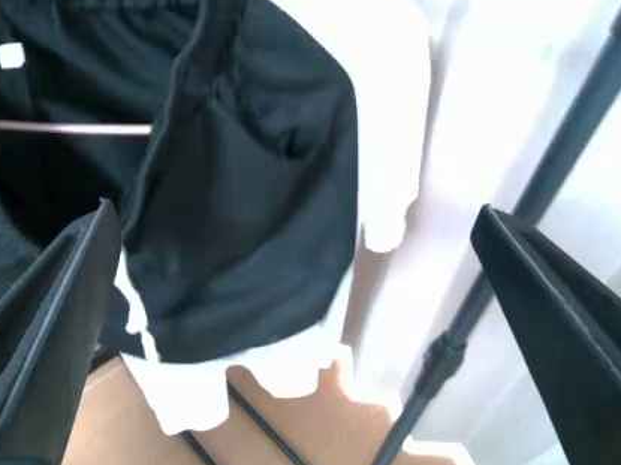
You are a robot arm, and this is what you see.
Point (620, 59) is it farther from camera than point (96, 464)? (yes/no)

No

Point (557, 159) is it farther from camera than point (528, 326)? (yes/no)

Yes

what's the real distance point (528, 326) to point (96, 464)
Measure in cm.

~127.2 centimeters

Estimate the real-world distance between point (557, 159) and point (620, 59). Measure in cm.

~6.3 centimeters

